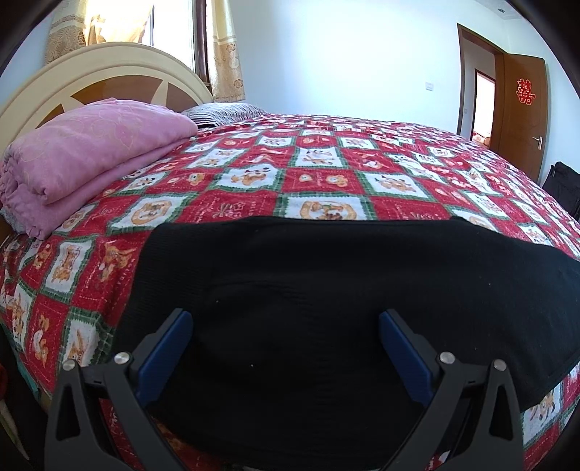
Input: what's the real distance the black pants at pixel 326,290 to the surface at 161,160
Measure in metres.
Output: About 0.527 metres
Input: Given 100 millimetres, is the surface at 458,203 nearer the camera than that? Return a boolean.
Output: False
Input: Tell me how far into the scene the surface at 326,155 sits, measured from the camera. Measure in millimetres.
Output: About 373 millimetres
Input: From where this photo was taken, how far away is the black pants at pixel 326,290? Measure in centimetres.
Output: About 11.3 centimetres
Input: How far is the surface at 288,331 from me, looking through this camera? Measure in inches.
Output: About 3.9 inches
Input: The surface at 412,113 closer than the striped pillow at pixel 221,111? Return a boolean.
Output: False
